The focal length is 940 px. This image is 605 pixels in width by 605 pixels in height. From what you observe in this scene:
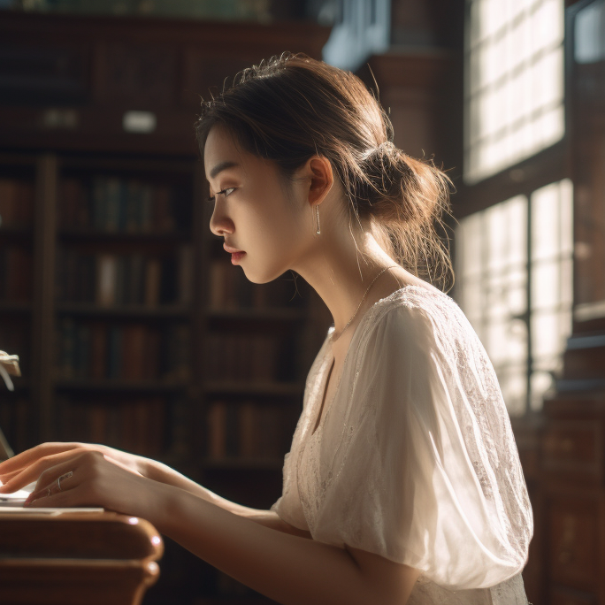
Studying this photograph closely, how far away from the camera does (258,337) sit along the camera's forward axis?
518cm

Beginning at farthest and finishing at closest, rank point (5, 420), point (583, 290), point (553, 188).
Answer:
1. point (5, 420)
2. point (553, 188)
3. point (583, 290)

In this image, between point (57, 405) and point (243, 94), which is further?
point (57, 405)

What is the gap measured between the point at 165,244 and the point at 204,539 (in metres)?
4.46

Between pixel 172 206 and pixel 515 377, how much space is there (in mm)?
2151

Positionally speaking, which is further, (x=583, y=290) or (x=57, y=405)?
(x=57, y=405)

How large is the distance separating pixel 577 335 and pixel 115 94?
304 centimetres

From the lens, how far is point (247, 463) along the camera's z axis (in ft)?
16.4

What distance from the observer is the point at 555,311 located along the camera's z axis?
3861 mm

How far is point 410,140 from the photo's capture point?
16.8ft

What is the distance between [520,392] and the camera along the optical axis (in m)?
4.16

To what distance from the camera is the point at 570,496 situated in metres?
3.20

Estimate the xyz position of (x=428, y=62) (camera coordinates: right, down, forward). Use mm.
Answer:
(670, -1276, 5002)

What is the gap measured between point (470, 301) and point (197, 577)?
202 centimetres

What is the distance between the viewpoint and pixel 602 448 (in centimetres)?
298

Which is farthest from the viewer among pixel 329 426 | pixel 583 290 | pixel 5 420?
pixel 5 420

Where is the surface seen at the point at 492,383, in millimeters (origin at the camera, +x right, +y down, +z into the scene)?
(234, 100, 1155)

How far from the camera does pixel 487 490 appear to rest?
3.41 feet

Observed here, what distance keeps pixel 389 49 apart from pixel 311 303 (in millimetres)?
1417

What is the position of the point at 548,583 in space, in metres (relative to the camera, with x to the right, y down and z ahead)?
(0.87, 0.99, 3.31)

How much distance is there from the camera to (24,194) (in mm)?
5102

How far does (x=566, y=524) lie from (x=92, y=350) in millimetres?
2821

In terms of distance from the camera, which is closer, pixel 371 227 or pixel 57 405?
pixel 371 227
